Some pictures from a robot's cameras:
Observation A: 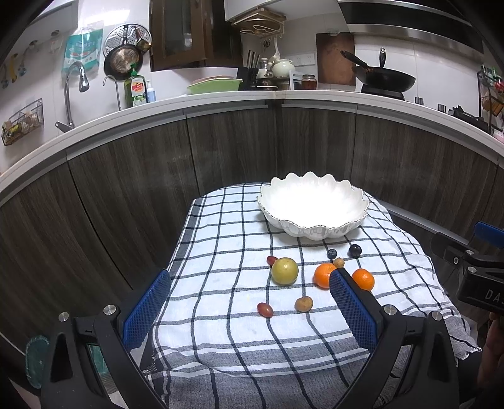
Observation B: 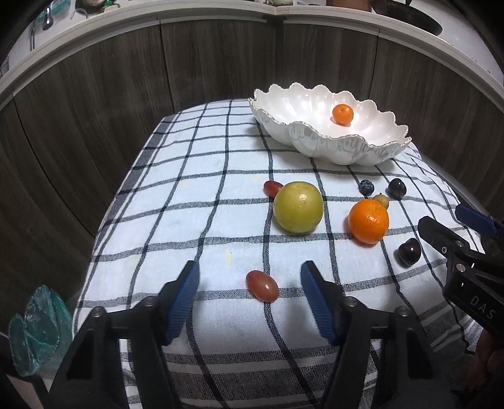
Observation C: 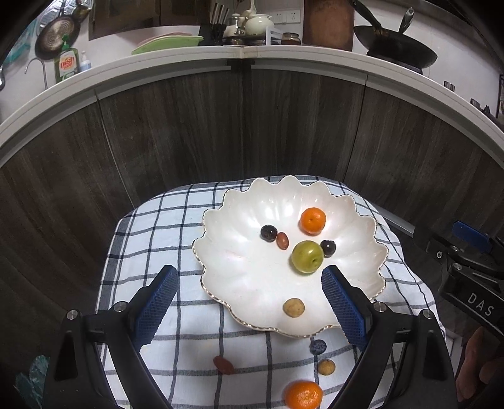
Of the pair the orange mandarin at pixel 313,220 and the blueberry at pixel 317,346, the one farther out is the orange mandarin.
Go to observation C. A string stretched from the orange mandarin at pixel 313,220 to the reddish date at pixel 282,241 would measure 6 cm.
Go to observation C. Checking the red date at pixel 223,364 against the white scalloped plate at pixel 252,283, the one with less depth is the red date.
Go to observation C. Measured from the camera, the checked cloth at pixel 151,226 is 36 cm away.
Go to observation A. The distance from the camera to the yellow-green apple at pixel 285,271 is 31 cm.
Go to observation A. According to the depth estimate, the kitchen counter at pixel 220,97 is 58 cm from the camera.
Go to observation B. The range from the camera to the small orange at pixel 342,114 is 32 cm.
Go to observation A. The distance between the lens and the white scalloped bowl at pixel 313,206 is 53 cm.
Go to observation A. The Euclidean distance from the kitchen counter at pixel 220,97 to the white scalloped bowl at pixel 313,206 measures 47 cm.
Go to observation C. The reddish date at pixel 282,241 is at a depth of 31 cm.
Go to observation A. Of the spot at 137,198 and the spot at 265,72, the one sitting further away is the spot at 265,72.
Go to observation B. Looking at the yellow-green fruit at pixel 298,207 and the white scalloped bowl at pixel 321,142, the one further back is the white scalloped bowl.
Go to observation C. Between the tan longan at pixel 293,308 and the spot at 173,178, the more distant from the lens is the spot at 173,178.
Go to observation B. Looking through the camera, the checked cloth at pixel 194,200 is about 21 cm away.
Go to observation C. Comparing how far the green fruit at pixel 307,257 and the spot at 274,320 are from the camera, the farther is the green fruit at pixel 307,257.
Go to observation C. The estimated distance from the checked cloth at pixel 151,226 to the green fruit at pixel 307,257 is 30 cm.
